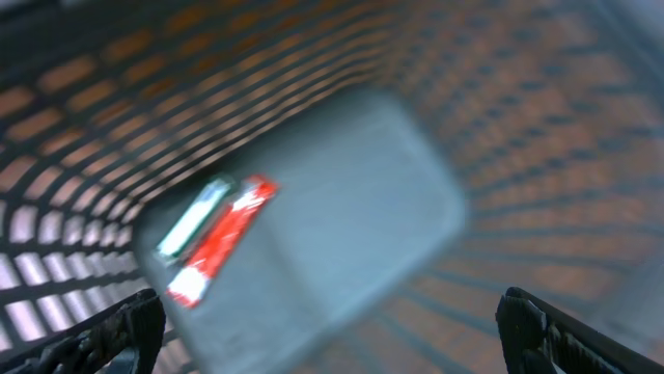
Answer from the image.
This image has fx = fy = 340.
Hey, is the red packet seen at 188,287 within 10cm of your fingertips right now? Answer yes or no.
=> No
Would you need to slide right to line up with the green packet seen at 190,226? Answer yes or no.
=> No
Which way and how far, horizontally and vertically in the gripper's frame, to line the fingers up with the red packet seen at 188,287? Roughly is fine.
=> It's 0.15m left and 0.18m down in the gripper's frame.
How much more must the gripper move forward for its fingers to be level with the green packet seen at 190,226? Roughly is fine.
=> Around 0.22m forward.
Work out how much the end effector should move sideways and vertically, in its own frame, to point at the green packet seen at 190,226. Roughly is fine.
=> The gripper should go 0.15m left and 0.12m down.
